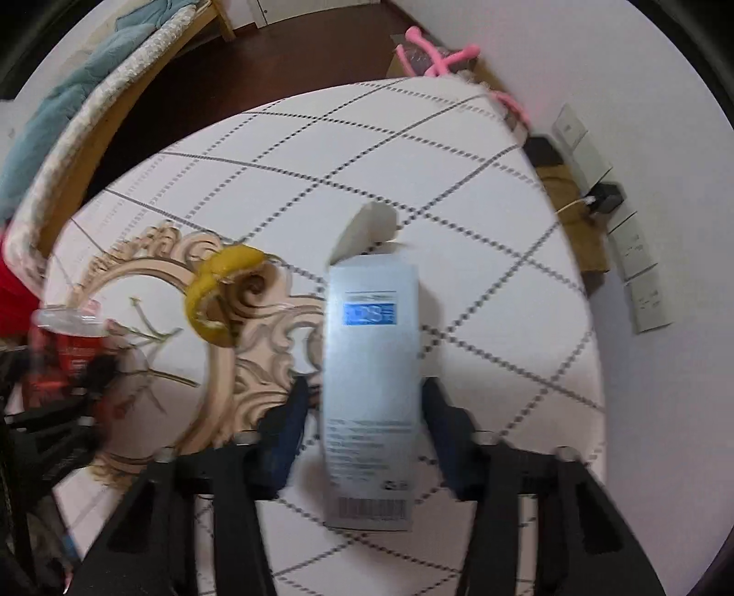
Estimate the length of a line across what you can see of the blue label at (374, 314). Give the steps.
Real span ≈ 1.9 cm
Opposite edges: (344, 314), (395, 314)
Apparent span = 395 - 344 = 51 px
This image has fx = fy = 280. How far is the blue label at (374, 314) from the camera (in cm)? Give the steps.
Distance = focal length * real span / apparent span = 280 * 1.9 / 51 = 10.4 cm
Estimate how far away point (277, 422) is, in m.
0.086
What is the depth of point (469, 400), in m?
0.120
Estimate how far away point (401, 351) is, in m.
0.099
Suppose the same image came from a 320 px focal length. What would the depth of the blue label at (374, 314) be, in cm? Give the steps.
Distance = focal length * real span / apparent span = 320 * 1.9 / 51 = 11.9 cm
